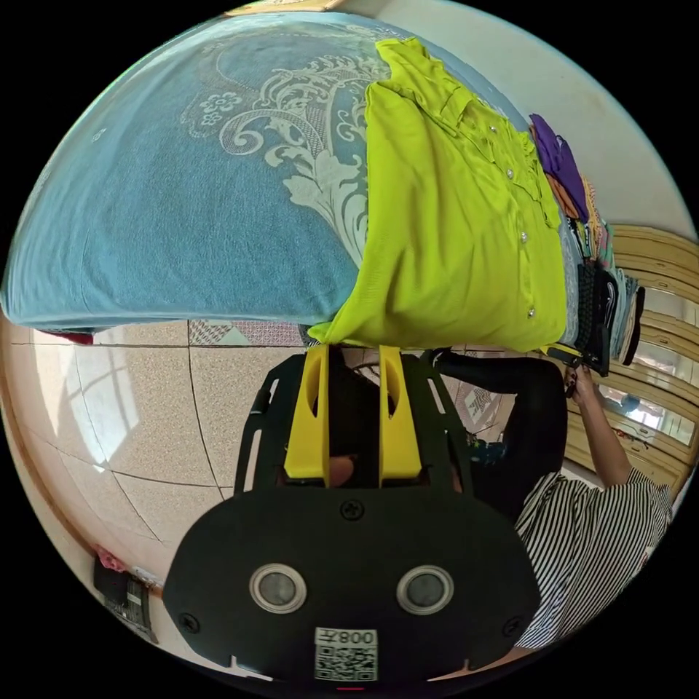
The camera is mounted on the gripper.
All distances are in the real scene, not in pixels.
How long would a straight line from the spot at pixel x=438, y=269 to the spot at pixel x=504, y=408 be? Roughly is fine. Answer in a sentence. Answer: Measured in 3D, the distance from the spot at pixel x=438, y=269 to the spot at pixel x=504, y=408 is 207 cm.
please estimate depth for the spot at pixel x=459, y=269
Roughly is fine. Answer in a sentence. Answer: From the viewpoint of this photo, the spot at pixel x=459, y=269 is 20 cm away.
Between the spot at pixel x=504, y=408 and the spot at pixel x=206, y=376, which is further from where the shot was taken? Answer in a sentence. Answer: Comparing the spot at pixel x=504, y=408 and the spot at pixel x=206, y=376, the more distant object is the spot at pixel x=504, y=408.
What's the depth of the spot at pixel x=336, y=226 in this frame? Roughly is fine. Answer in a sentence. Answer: The distance between the camera and the spot at pixel x=336, y=226 comes out to 15 cm.
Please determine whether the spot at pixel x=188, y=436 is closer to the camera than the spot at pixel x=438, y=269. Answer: No.
